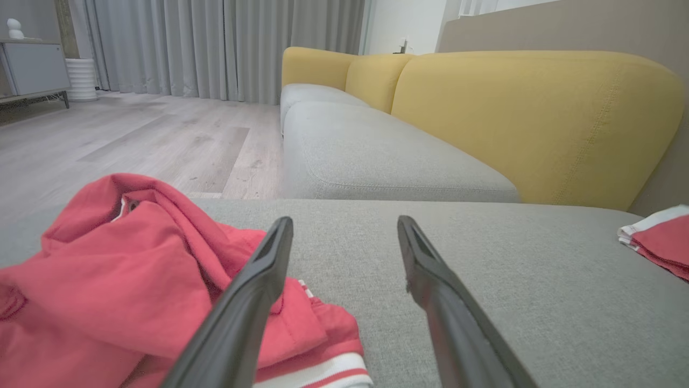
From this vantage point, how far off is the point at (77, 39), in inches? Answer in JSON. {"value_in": 94.4}
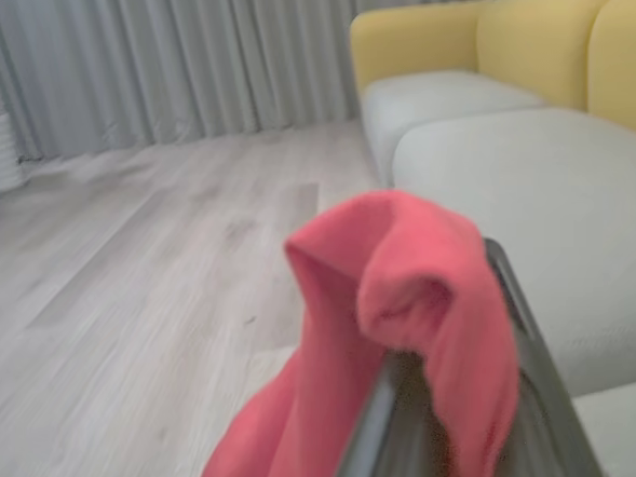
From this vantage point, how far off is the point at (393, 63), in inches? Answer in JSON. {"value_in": 103.5}
